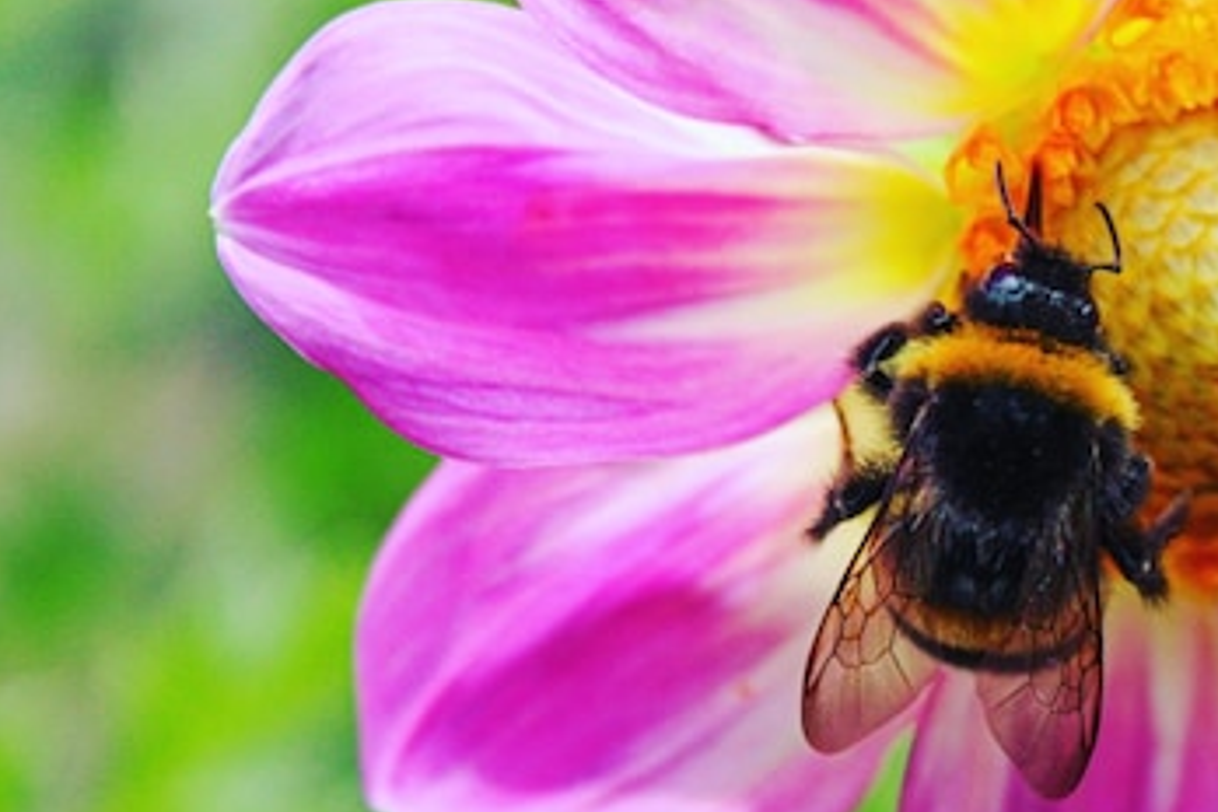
Along the camera's viewing axis, the bumblebee at (x=988, y=509) is 16.4 cm out.
The straight-line distance between the pink petal at (x=551, y=246) and the bumblebee at (x=988, y=509) is 2.0 cm.
The 3D distance between the point at (x=1205, y=729) and the point at (x=537, y=561) comes to 2.6 cm.
In the real scene, the point at (x=1111, y=281) and the point at (x=523, y=152) are separated by 2.3 cm, point to point.
